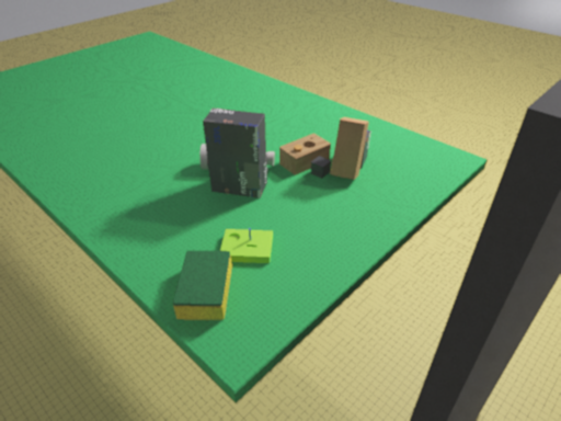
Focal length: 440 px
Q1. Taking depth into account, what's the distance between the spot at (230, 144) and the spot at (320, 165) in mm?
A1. Approx. 210 millimetres.

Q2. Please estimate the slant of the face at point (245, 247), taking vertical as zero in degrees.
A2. Approx. 89 degrees.

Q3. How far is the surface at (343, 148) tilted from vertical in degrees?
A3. Approx. 21 degrees.

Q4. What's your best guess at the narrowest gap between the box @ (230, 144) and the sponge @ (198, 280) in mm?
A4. Approx. 194 millimetres.

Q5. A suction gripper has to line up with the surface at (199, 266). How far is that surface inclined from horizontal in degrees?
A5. Approx. 0 degrees.

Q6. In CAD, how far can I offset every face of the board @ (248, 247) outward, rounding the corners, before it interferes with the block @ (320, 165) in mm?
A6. Approx. 211 millimetres.

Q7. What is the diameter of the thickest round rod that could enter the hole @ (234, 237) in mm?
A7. Approx. 22 millimetres.

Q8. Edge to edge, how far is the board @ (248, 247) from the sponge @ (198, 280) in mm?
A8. Approx. 11 millimetres.

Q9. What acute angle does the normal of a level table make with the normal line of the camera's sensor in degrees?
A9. Approx. 51 degrees.

